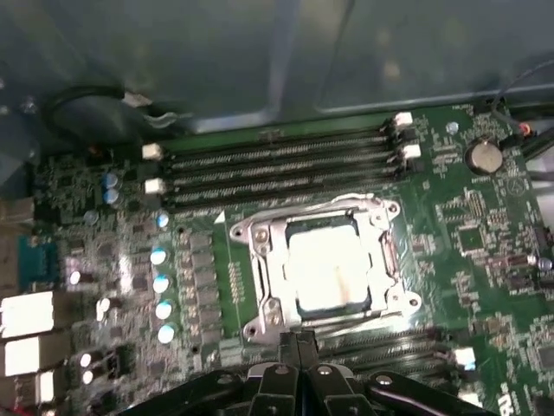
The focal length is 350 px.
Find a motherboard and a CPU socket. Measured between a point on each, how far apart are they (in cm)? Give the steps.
Motherboard: pixel (389, 234), depth ≈ 20.0 cm
CPU socket: pixel (325, 272), depth ≈ 19.1 cm
Difference across the image ≈ 4.4 cm
Depth difference = 20.0 - 19.1 = 0.9 cm
Distance = √(difference across the image² + depth difference²) = √(4.4² + 0.9²) = 4.5 cm
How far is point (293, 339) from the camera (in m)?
0.14
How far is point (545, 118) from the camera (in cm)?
24.6
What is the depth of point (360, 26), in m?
0.14
